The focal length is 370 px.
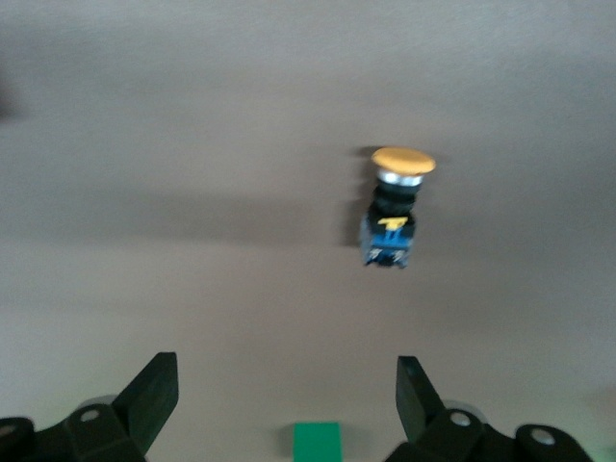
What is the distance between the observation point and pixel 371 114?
0.800 ft

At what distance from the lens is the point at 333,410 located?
0.39 metres

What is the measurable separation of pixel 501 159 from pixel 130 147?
0.842 ft

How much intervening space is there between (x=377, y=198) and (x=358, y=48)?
0.09m

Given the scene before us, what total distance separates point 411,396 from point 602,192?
0.805 feet

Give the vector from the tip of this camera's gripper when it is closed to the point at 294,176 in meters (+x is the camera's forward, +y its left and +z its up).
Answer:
(0.100, 0.002, 0.104)

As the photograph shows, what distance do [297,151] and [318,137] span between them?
0.02 metres

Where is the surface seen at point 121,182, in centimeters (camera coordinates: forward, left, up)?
(26.5, 13.5, 3.8)

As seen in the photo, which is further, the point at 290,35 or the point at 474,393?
the point at 474,393

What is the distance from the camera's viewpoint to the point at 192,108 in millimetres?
241

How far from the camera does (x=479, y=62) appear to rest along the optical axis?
0.749 feet

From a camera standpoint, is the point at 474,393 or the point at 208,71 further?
the point at 474,393

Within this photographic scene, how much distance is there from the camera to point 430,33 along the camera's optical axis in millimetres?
221

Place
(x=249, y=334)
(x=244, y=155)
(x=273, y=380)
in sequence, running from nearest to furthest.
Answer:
(x=244, y=155), (x=249, y=334), (x=273, y=380)

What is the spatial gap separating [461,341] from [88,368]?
1.164 ft

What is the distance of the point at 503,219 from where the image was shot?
0.924 ft

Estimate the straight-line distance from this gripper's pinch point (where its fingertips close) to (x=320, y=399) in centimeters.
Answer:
24.1

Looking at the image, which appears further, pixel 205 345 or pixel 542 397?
pixel 542 397

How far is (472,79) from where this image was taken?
0.23 m

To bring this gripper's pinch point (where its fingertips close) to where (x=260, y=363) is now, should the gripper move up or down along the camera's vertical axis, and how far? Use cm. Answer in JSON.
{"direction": "down", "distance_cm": 6.0}

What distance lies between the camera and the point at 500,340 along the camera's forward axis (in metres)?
0.34

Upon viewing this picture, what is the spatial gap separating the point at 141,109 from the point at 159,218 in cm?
7.9

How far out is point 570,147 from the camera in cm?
25.5

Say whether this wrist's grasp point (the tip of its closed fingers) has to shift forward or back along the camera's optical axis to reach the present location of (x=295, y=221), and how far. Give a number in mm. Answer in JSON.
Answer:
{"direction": "forward", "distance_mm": 118}

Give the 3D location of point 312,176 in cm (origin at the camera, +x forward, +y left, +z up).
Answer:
(26.5, -0.1, 4.1)

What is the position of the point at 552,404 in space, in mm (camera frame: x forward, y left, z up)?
(387, -253, -178)

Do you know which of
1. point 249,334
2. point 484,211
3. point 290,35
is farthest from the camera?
point 249,334
